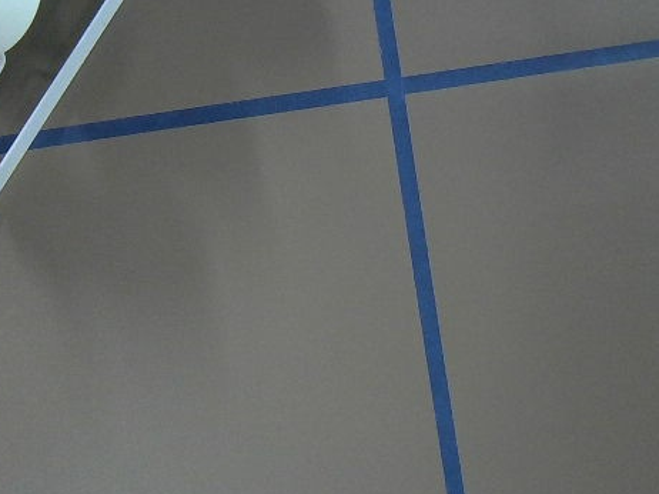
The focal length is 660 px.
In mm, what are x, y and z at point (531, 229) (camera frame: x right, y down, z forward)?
(115, -10, 373)

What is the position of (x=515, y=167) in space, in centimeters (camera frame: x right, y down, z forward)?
(10.6, -4.5, 37.4)

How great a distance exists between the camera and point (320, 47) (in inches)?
14.94

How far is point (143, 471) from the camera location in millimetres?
382

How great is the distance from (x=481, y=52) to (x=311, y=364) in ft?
0.665

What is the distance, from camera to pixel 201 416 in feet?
1.249

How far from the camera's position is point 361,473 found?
376 millimetres

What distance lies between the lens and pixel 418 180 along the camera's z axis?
37.7cm

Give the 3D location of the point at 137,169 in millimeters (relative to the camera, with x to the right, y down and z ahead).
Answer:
(-108, -44, 383)

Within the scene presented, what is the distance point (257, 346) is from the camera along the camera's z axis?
38.0 centimetres

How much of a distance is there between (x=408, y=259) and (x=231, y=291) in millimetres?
102

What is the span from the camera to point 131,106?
38.4cm

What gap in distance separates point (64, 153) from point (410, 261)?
0.205 metres

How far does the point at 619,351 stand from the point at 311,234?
0.188m

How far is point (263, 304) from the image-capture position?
1.246 ft

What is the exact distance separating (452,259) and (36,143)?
0.803 feet

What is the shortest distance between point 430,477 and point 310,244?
149 mm

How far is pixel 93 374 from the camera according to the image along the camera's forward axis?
38.4 centimetres
